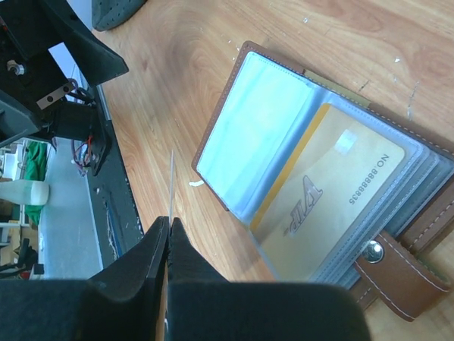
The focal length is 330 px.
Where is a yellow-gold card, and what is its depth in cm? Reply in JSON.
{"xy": [342, 163], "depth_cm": 14.9}
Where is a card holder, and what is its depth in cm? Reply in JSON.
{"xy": [398, 280], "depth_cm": 12.7}
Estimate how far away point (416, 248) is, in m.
0.130
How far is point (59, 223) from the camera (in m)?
0.730
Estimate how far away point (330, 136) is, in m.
0.157
